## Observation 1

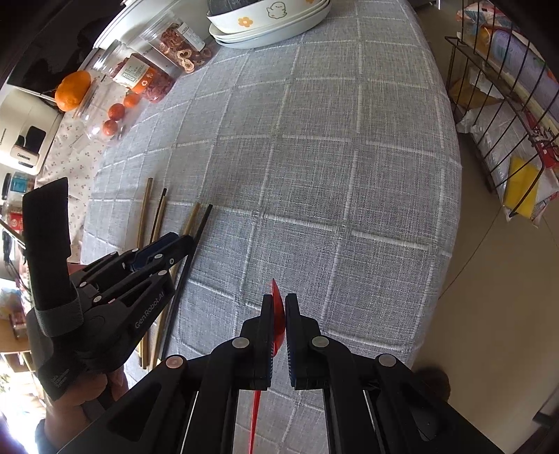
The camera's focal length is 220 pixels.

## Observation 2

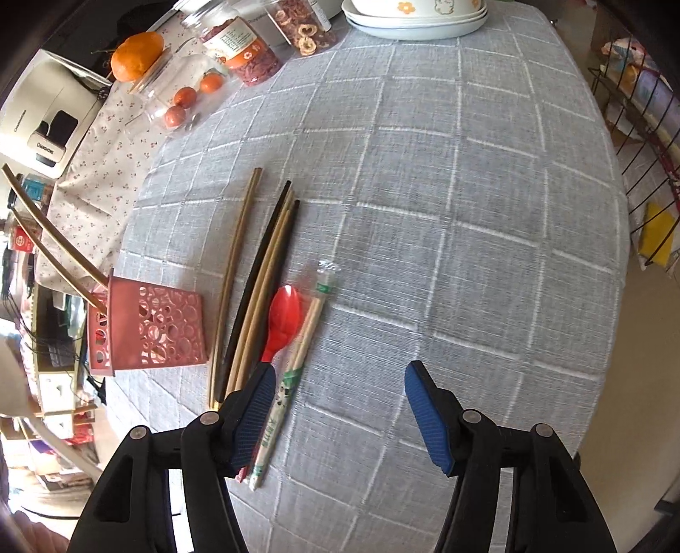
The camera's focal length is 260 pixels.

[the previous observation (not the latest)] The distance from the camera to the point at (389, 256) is thirteen centimetres.
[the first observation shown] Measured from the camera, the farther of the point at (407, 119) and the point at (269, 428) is the point at (269, 428).
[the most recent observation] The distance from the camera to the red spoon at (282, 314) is eighteen centimetres.
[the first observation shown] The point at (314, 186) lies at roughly sixteen centimetres from the camera.
